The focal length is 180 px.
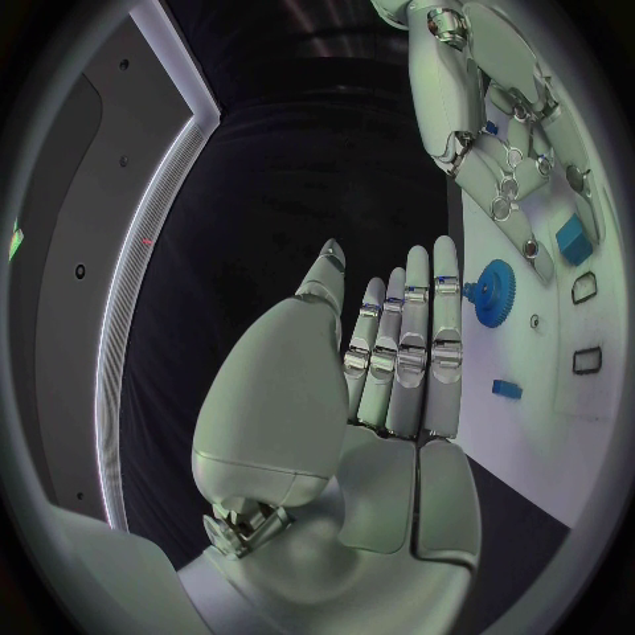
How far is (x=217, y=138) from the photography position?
929 mm

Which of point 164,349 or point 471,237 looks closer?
point 471,237

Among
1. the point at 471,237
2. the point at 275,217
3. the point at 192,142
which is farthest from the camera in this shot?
the point at 192,142

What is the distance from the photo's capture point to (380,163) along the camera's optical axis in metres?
0.63

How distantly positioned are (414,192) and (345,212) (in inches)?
11.25

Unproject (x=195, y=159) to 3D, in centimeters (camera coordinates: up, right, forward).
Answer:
(94.3, -93.5, 94.1)

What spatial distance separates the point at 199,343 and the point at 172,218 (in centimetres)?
77.2

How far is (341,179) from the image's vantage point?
65.1 cm

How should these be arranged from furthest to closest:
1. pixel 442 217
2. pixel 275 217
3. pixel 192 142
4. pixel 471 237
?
pixel 192 142, pixel 275 217, pixel 442 217, pixel 471 237

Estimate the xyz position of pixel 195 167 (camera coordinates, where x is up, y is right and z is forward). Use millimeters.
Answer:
(861, -898, 924)

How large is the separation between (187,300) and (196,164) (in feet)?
2.85

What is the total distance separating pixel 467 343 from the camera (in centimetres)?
19.3

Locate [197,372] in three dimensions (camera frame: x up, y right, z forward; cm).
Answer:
(-19.3, -54.7, 67.5)

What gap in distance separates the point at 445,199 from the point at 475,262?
543 mm

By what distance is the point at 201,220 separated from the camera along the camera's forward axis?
797 mm

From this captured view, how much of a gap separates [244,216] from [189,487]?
3.659 feet

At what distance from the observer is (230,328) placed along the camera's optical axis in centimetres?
66.4

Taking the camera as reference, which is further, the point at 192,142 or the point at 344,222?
the point at 192,142

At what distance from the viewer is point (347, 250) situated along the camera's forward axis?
1.987 ft

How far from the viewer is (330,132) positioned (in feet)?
2.31

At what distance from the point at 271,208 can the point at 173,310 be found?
0.66 metres

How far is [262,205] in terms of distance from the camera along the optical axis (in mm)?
714

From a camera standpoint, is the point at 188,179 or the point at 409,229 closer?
the point at 409,229
